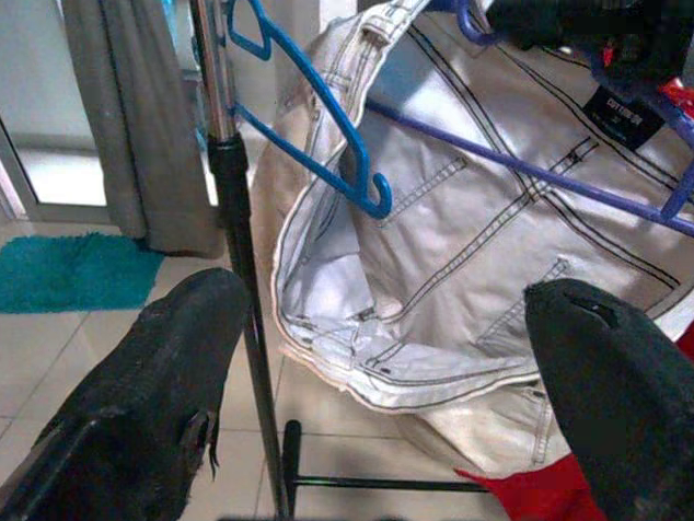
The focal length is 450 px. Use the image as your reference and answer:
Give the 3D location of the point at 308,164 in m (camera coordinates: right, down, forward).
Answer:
(-0.024, -0.059, 0.272)

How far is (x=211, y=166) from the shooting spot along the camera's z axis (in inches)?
14.05

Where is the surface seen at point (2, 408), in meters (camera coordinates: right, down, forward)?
(-0.724, 0.311, 0.921)

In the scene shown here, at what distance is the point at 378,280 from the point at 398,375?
11.5cm

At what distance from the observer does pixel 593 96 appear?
30.0 centimetres

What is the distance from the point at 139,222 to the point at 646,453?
128.6cm

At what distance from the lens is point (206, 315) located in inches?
3.17

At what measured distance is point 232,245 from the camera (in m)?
0.398

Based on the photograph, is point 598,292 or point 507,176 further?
point 507,176

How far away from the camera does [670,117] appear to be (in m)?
0.251

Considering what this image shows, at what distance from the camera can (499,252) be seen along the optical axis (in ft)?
1.221

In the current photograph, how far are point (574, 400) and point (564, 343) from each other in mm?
11

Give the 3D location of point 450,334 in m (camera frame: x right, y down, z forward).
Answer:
(0.097, 0.070, 0.411)

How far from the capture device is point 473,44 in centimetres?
32.6

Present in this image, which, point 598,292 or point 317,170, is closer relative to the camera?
point 598,292

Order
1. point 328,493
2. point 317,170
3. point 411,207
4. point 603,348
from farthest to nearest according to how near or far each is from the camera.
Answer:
1. point 328,493
2. point 411,207
3. point 317,170
4. point 603,348

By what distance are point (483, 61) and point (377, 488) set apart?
2.534 ft

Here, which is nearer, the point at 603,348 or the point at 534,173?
the point at 603,348

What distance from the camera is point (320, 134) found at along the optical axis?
0.315 meters

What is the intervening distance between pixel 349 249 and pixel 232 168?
0.149 metres

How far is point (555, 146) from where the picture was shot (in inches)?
12.81

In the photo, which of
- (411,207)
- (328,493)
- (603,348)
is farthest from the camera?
(328,493)

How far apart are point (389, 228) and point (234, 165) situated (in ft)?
0.501
